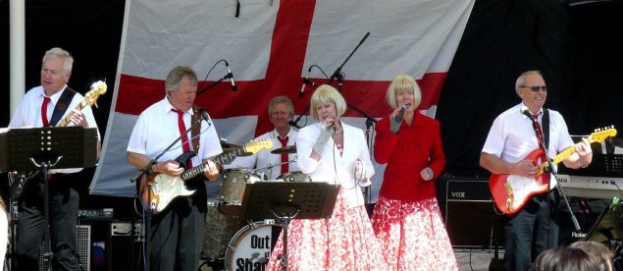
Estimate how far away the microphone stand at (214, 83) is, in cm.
1653.1
